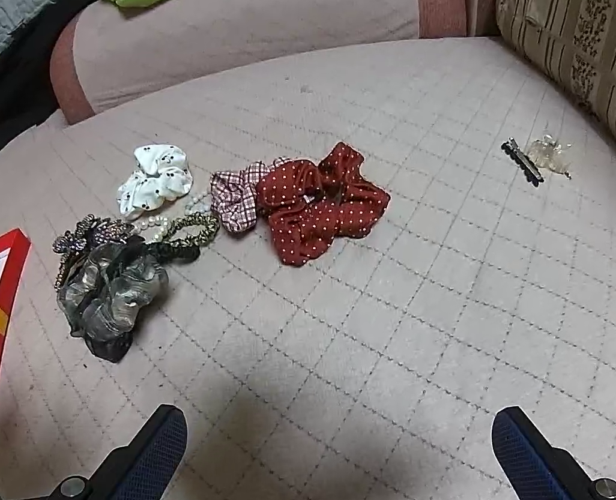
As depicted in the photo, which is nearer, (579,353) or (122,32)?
(579,353)

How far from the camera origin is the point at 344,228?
28.1cm

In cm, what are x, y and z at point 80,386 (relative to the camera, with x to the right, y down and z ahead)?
(-18.9, 10.2, 24.6)

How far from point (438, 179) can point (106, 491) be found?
325mm

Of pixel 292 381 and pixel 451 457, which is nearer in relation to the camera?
pixel 451 457

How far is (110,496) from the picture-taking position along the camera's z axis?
0.06m

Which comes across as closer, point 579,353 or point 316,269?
point 579,353

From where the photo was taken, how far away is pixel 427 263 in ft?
0.86

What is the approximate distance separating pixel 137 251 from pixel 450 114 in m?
0.35

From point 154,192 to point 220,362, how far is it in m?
0.18

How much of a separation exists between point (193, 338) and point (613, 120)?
50.7cm

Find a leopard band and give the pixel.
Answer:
(193, 229)

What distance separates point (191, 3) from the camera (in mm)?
508

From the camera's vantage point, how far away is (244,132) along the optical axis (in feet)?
1.37

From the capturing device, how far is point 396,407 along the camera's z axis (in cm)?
20.1

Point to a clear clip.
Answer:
[547,154]

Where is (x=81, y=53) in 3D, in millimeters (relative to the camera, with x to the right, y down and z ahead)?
(-430, -386, 532)

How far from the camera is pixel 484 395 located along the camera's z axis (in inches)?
7.52

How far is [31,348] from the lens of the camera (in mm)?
278
